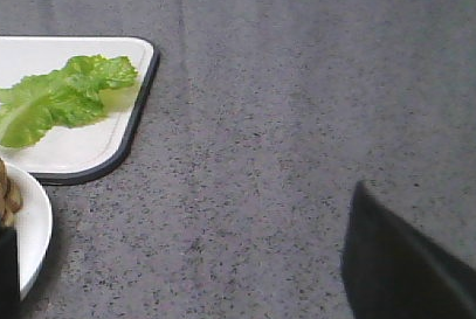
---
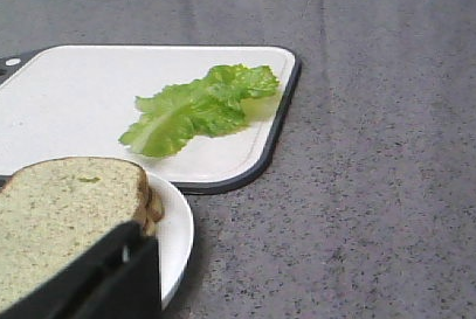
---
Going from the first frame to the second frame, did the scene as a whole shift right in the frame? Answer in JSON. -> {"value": "yes"}
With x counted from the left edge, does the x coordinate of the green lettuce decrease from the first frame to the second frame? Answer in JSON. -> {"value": "no"}
